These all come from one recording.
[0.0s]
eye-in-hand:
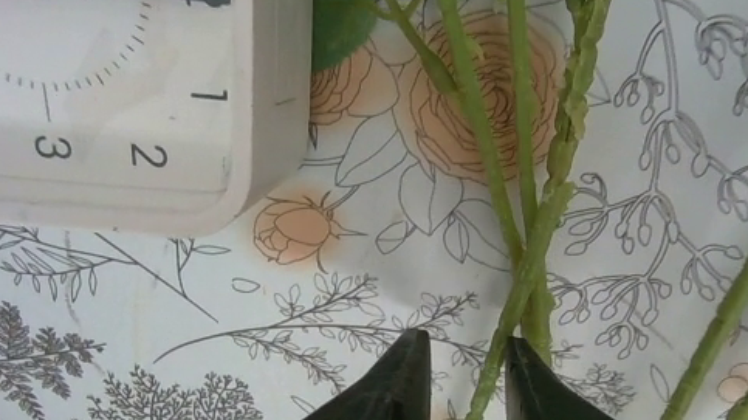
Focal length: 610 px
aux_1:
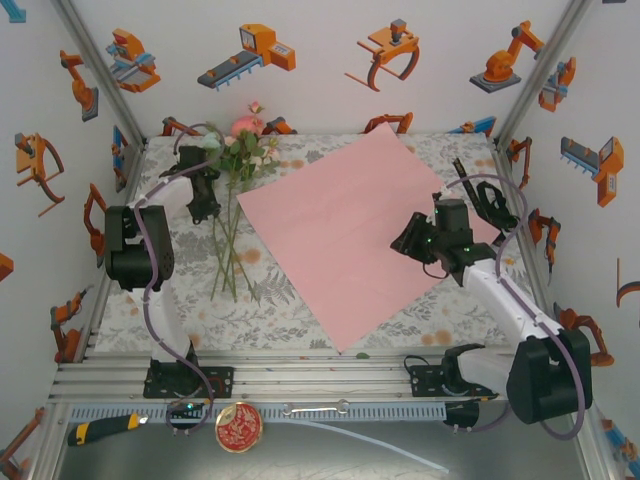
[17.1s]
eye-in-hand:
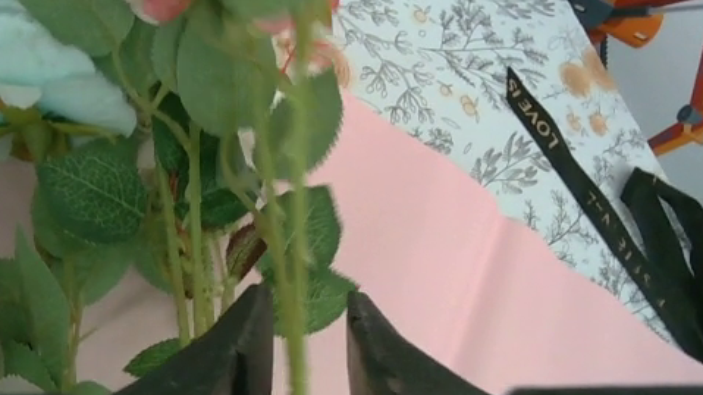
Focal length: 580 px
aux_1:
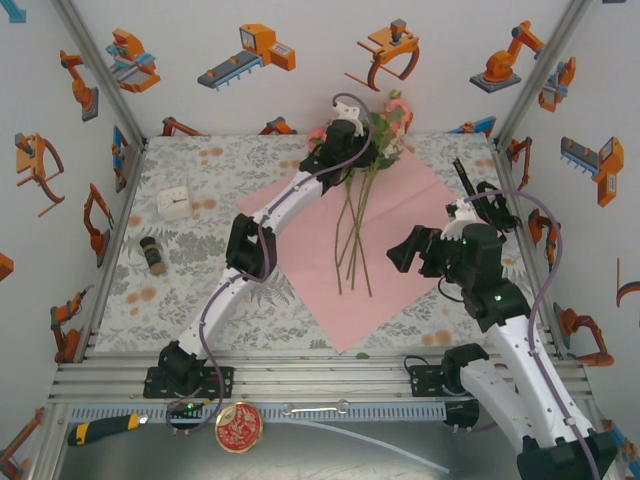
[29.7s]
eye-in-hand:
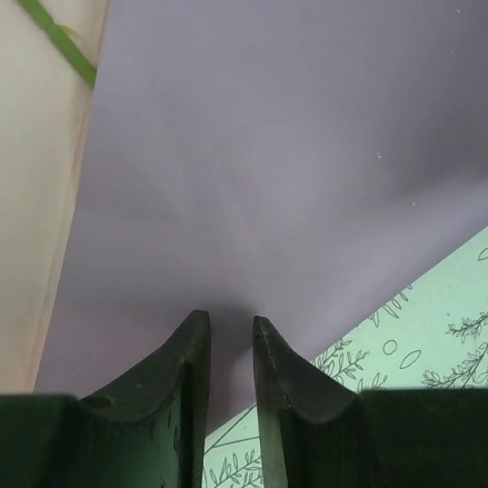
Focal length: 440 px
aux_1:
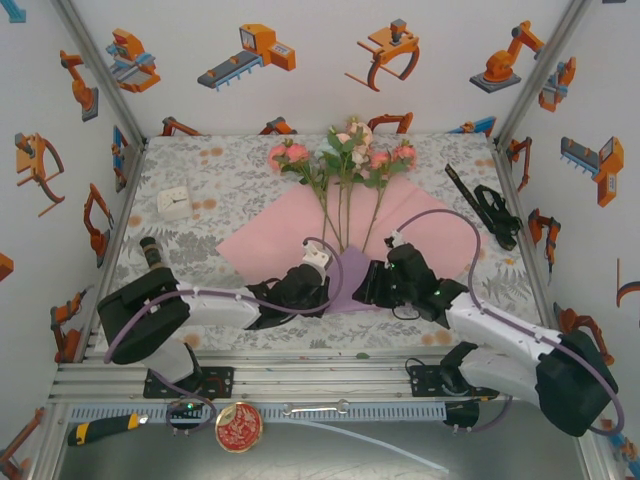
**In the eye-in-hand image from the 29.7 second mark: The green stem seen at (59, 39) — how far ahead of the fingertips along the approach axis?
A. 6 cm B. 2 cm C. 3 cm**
A. 6 cm

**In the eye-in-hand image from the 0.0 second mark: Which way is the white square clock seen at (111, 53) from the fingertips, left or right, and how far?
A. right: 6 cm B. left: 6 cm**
B. left: 6 cm

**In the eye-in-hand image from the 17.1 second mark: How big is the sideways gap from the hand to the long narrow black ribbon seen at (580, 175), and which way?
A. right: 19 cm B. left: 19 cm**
A. right: 19 cm

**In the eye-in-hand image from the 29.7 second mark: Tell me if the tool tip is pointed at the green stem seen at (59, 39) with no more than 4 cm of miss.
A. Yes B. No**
B. No

